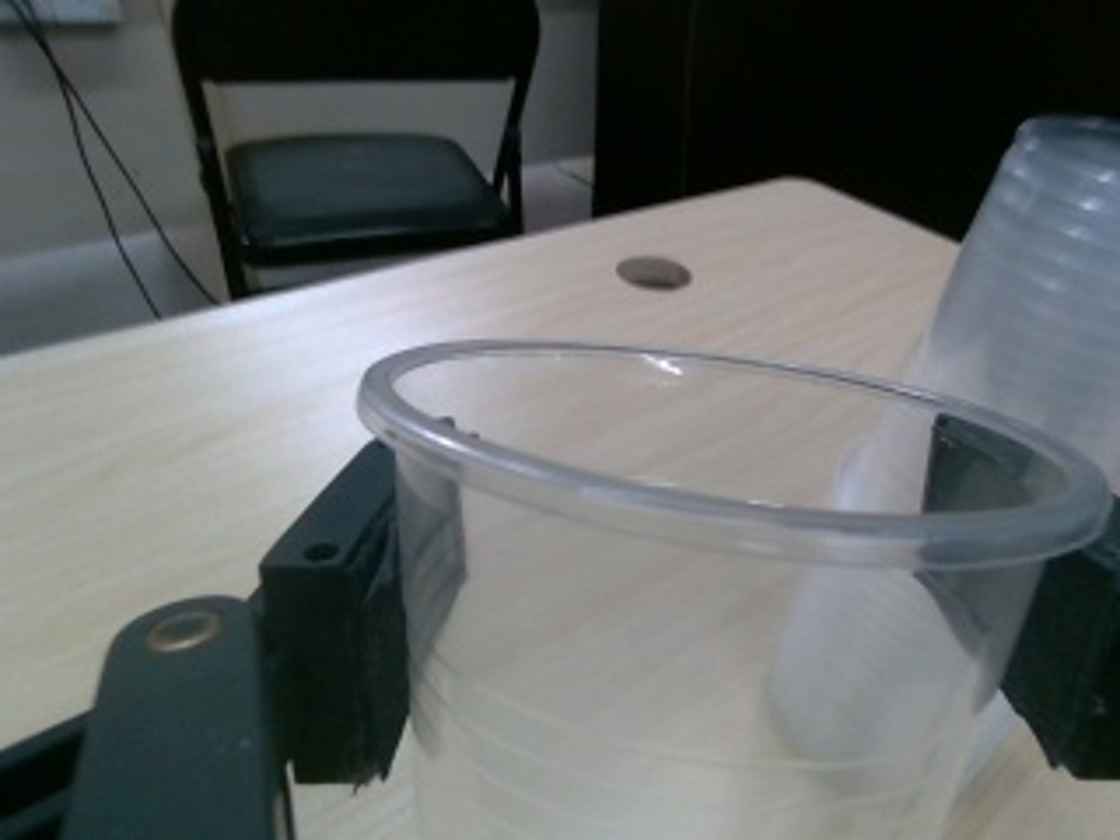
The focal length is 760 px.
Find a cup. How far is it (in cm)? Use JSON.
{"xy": [631, 533], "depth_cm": 5.7}
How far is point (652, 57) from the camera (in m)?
1.414
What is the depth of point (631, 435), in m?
0.129
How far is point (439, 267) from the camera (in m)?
0.474
